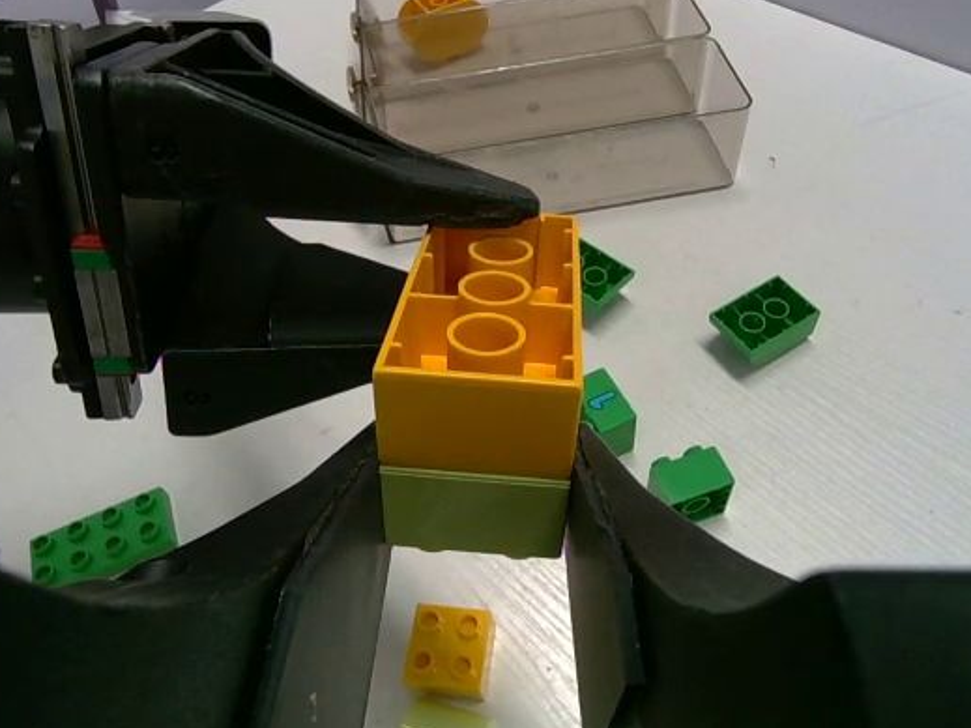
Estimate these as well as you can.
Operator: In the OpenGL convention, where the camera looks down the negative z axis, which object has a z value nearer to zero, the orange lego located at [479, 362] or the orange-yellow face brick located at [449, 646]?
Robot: the orange lego
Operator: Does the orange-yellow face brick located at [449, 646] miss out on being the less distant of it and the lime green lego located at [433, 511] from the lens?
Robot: yes
